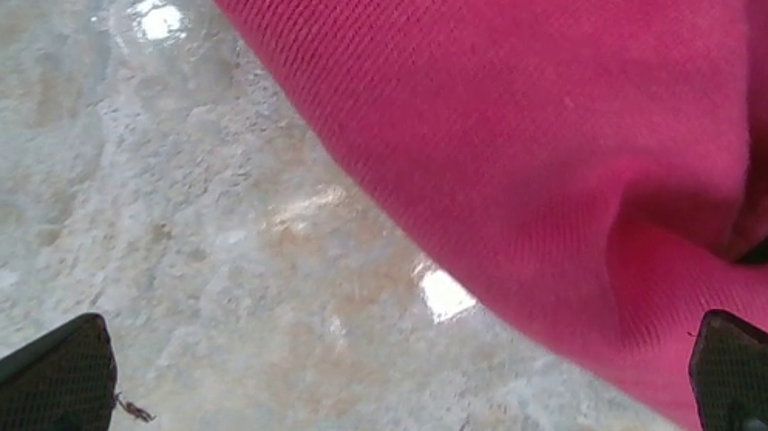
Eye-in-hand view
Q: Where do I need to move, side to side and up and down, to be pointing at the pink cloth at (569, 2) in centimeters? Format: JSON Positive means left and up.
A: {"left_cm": -2.9, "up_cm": 4.6}
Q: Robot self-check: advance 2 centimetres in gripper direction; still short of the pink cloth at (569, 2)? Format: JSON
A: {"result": true}
